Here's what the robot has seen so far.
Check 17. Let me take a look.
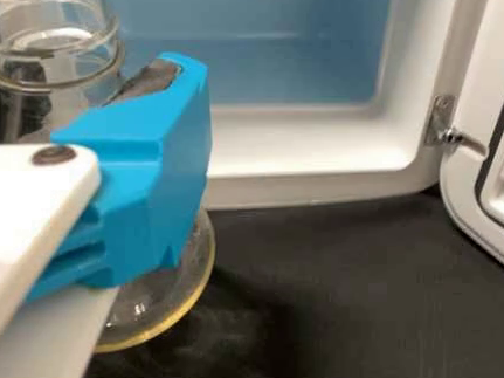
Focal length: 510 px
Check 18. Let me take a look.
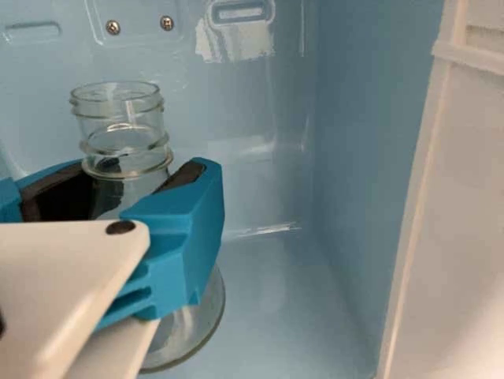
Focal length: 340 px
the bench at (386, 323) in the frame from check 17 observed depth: 252 mm
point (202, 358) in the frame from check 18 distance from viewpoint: 177 mm
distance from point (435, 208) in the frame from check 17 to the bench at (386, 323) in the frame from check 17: 99 mm
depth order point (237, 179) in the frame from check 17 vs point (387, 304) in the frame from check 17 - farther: point (237, 179) in the frame from check 17
